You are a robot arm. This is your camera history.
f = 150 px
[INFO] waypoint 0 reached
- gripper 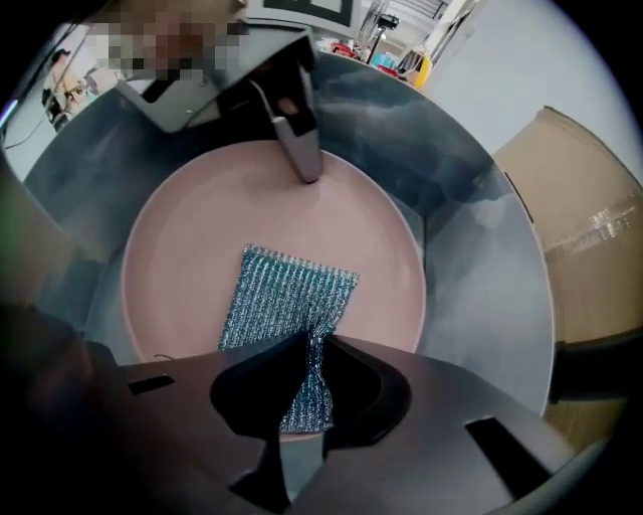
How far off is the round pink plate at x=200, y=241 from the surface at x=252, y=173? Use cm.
8.2 cm
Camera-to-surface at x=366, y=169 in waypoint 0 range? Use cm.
18.3 cm
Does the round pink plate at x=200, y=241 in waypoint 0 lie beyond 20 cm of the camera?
no
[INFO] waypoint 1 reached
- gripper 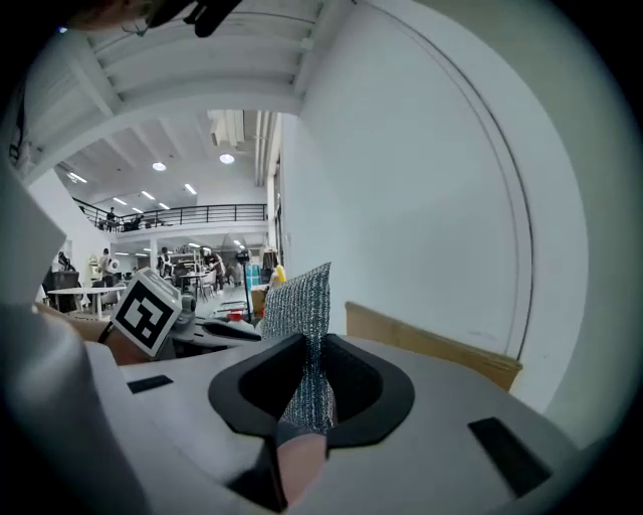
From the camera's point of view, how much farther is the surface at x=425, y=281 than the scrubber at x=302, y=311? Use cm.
20.5 cm
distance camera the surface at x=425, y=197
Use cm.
30.8 cm
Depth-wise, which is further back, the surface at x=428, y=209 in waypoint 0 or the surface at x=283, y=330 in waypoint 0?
the surface at x=428, y=209 in waypoint 0
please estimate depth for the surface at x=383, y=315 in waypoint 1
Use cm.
43.8 cm
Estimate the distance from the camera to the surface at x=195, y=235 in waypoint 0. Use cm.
11.1 cm
